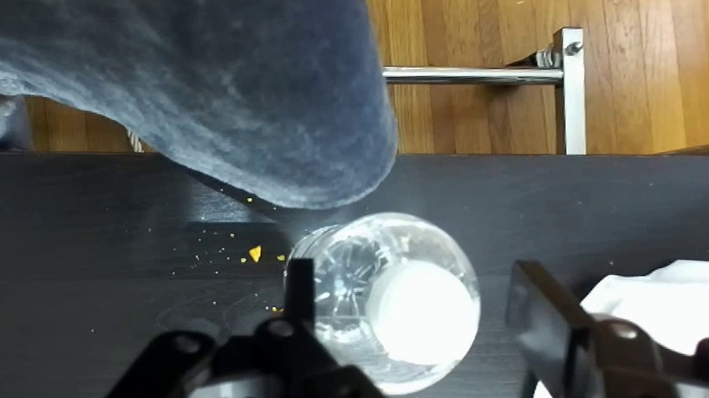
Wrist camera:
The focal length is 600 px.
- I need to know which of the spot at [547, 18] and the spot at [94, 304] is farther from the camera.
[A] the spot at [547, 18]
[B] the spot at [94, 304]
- [A] the spot at [547, 18]
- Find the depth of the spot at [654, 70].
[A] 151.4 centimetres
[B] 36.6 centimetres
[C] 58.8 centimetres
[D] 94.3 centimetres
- [D] 94.3 centimetres
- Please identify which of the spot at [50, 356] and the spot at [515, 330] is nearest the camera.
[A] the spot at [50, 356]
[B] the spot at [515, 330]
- [B] the spot at [515, 330]
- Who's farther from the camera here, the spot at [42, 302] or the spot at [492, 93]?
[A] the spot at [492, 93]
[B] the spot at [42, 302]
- [A] the spot at [492, 93]
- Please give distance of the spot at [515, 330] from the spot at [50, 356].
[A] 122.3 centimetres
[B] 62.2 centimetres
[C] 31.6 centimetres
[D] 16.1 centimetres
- [C] 31.6 centimetres
